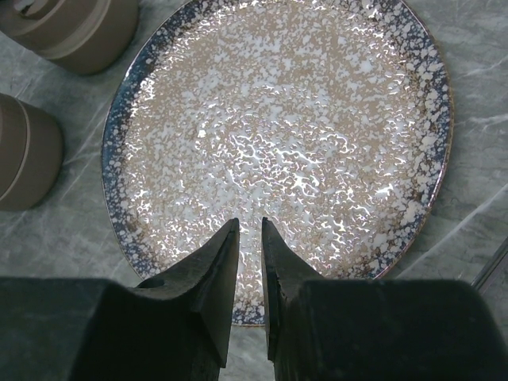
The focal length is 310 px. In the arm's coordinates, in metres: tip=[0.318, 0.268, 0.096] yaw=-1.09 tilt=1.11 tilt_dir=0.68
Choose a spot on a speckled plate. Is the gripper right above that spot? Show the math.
Speckled plate: pixel (298, 113)
Where the gripper would land: (293, 235)
Offset right in the image ≈ 0.006 m
Offset up in the image ≈ 0.089 m
Image right, in the arm's axes = (cos(yaw), sin(yaw)) = (cos(-1.09), sin(-1.09)) = (0.462, -0.887)
Image up, in the arm's axes = (-sin(yaw), cos(yaw)) = (0.887, 0.462)
Move = offset right × image right + offset up × image up = 0.006 × (0.462, -0.887) + 0.089 × (0.887, 0.462) = (0.082, 0.036) m
Goal = tip + move = (0.318, 0.268) + (0.082, 0.036) = (0.400, 0.304) m
Length of the move = √(0.082² + 0.036²) = 0.090 m
Lined up (within 0.02 m)? 0.090 ≥ 0.02, so no
